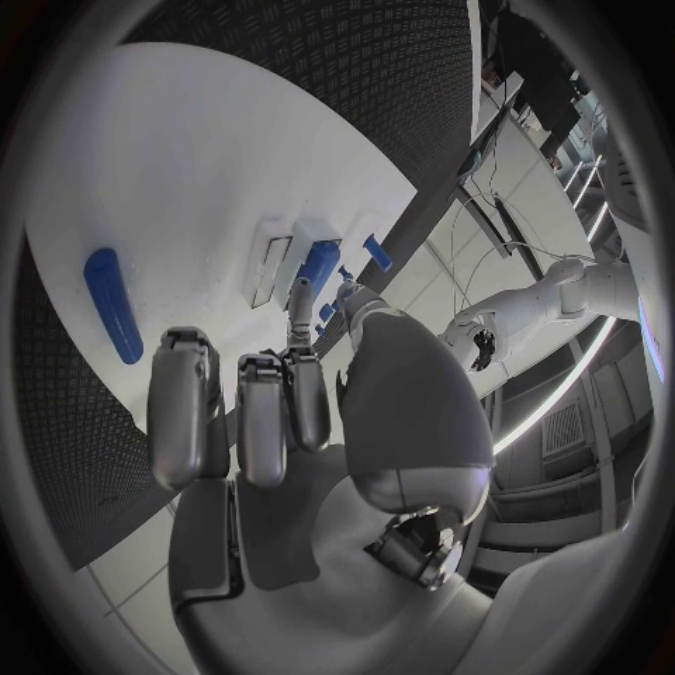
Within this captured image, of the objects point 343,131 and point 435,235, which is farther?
point 435,235

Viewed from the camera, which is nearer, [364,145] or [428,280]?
[364,145]

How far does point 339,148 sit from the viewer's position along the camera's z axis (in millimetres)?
101

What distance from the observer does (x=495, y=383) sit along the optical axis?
1.188 m

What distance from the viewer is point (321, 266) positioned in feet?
0.463

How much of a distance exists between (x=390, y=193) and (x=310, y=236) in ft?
0.473

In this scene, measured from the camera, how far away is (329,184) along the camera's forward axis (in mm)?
122

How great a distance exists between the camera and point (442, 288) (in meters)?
1.283

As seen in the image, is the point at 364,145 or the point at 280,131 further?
the point at 364,145

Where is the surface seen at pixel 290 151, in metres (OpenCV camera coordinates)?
(-0.022, -0.079, 0.080)

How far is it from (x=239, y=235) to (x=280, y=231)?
0.026 m

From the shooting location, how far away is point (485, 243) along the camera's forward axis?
3.300 ft

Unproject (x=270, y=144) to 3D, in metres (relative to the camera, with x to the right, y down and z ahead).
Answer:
(-0.030, -0.074, 0.069)

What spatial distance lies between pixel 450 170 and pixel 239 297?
52.0 cm

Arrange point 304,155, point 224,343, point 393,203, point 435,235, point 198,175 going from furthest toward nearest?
point 435,235 > point 393,203 > point 224,343 > point 304,155 > point 198,175

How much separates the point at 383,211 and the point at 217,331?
0.226m

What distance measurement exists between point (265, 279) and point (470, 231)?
4.870ft

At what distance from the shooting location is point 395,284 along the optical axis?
142.7 centimetres

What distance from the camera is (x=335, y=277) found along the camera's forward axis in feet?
0.838

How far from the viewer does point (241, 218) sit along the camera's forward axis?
8.8 cm

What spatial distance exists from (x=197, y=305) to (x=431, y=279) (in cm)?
150.3

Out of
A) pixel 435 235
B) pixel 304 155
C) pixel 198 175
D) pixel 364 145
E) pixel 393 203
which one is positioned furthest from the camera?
pixel 435 235

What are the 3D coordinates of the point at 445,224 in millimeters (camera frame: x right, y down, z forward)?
(817, -648, 1124)
